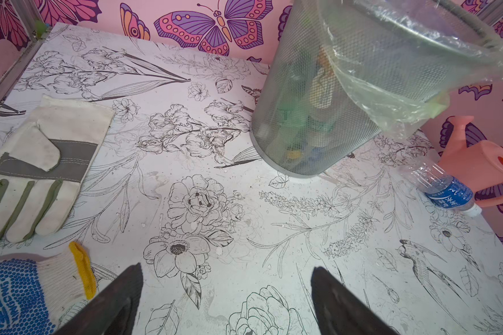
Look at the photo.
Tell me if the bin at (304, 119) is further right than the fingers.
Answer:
Yep
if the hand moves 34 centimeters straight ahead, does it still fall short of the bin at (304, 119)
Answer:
Nope
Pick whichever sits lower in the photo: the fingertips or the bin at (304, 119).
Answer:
The fingertips
